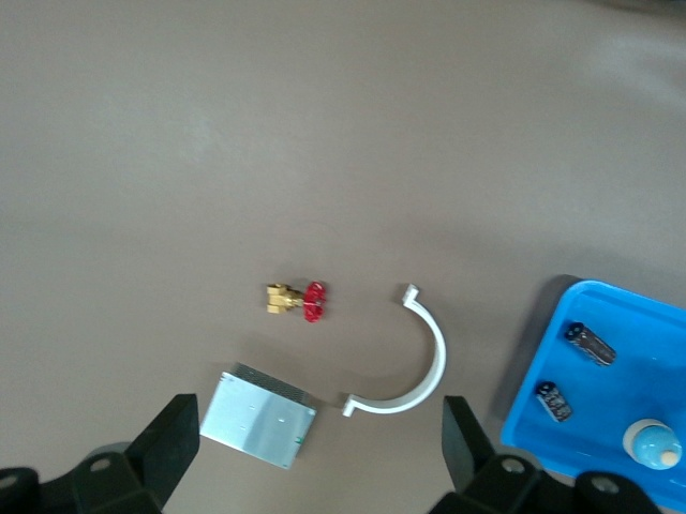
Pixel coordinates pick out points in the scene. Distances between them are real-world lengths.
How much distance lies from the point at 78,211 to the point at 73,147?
82 millimetres

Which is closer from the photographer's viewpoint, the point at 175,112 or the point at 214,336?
the point at 175,112

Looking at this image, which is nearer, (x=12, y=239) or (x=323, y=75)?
(x=323, y=75)

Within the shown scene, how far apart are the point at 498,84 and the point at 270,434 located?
0.534 metres

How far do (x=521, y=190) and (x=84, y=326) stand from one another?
0.613 metres

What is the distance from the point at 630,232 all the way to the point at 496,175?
0.193 m

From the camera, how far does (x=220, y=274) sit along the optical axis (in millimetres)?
553

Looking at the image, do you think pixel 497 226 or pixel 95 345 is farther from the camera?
pixel 95 345

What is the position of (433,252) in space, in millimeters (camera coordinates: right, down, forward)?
(114, -12, 543)

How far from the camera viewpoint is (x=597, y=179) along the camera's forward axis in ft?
1.719

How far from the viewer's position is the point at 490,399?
57.7 cm

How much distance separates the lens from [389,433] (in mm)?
588

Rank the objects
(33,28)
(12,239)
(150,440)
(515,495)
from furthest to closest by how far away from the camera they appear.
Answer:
(12,239) → (33,28) → (150,440) → (515,495)

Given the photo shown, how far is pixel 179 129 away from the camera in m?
0.521

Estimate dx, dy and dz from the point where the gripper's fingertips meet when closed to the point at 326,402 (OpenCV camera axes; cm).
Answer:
(-1.8, 13.5, 41.7)

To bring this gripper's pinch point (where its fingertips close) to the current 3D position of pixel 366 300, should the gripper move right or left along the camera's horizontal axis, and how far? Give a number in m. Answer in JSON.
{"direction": "right", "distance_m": 0.036}

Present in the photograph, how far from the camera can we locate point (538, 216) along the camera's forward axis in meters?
0.533

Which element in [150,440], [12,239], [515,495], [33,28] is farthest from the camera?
[12,239]

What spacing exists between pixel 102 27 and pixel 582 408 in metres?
0.801

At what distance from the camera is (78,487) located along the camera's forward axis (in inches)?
3.86

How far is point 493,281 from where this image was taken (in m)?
0.548

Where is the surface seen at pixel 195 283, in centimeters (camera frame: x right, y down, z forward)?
(-20.2, 2.9, 55.5)

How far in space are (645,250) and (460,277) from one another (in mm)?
244

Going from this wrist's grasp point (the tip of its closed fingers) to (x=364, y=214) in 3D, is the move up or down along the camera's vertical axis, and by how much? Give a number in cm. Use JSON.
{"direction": "up", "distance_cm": 12.3}

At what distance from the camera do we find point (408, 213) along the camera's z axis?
0.535 meters

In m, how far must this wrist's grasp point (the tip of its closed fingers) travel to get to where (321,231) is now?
0.391

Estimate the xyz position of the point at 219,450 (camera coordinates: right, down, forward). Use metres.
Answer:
(-0.184, 0.273, 0.596)
